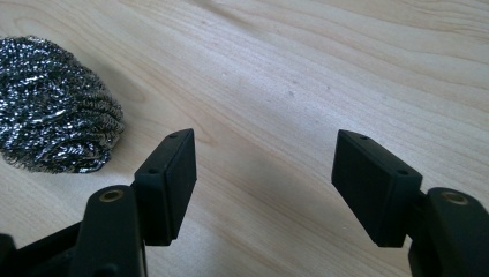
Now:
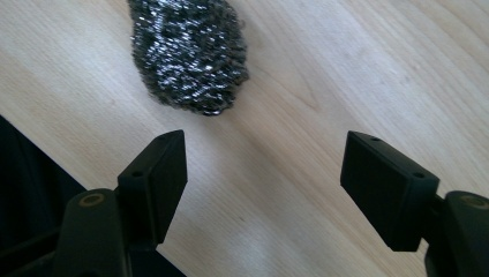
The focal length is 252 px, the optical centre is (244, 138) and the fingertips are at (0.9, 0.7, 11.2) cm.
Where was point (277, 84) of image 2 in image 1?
[167, 130]
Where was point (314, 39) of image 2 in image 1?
[191, 81]
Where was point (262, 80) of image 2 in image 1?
[151, 129]
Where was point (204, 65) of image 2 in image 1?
[42, 115]
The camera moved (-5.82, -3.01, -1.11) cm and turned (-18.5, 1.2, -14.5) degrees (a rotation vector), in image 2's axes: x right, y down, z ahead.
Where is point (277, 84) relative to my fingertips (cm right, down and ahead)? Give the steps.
Same point in image 1: (167, 130)
Lens distortion: small
Without the rotation = (167, 130) rotated by (18.5, -1.2, 14.5) degrees = (171, 23)
Shift in x = 171 - 277 = -106 px
Pixels from centre = 171 - 244 = -73 px
Depth = (focal length * move right - pixels from centre * move ahead) / shift = (252 * (-5.82) - (-73) * (-1.11)) / (-106) = (-1466.64 - 81.03) / (-106) = -1547.67 / (-106) = 14.6 cm
Right of the camera = (x - centre x) * depth / focal length = (277 - 244) * 14.6 / 252 = 1.9 cm
Down from the camera = (y - centre y) * depth / focal length = (84 - 138) * 14.6 / 252 = -3.1 cm
Offset = (right, down, depth) - fingertips = (1.9, -3.1, 14.6) - (0.9, 0.7, 11.2) = (1.0, -3.8, 3.4) cm
Would the fingertips close on that exact spot? no
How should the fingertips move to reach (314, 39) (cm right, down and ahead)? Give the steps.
Same point in image 1: (191, 81)
Lens distortion: small
Without the rotation = (191, 81) rotated by (18.5, -1.2, 14.5) degrees = (207, -29)
Shift in x = 207 - 314 = -107 px
Pixels from centre = 207 - 244 = -37 px
Depth = (focal length * move right - pixels from centre * move ahead) / shift = (252 * (-5.82) - (-37) * (-1.11)) / (-107) = (-1466.64 - 41.07) / (-107) = -1507.71 / (-107) = 14.1 cm
Right of the camera = (x - centre x) * depth / focal length = (314 - 244) * 14.1 / 252 = 3.9 cm
Down from the camera = (y - centre y) * depth / focal length = (39 - 138) * 14.1 / 252 = -5.5 cm
Offset = (right, down, depth) - fingertips = (3.9, -5.5, 14.1) - (0.9, 0.7, 11.2) = (3.0, -6.2, 2.9) cm
Would the fingertips close on that exact spot? no
